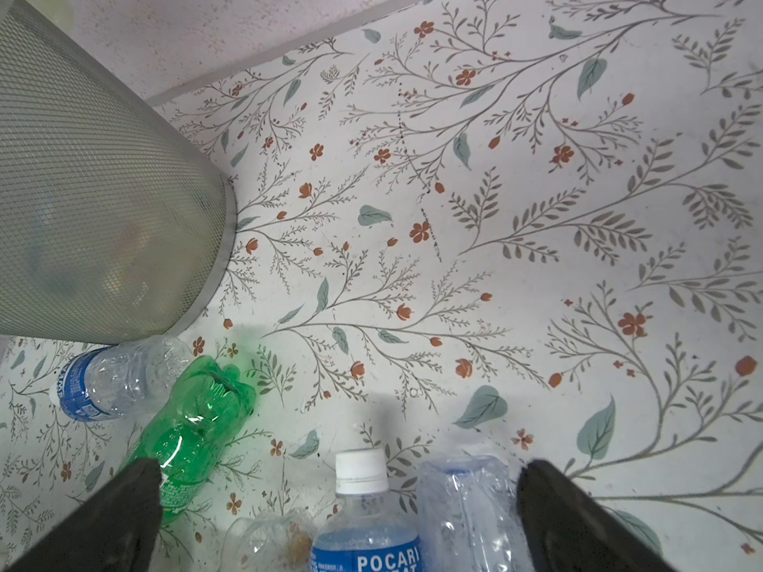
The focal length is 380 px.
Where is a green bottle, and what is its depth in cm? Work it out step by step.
Position in the image: (191, 429)
Endpoints: (155, 415), (218, 458)
Span in the image = sqrt((218 - 155)^2 + (458 - 415)^2) = 76 px
True span: about 5.9 cm
Depth = focal length * true span / span in the image = 380 * 5.9 / 76 = 29.5 cm
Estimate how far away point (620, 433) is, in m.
0.204
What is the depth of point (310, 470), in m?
0.280
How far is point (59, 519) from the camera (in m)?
0.390
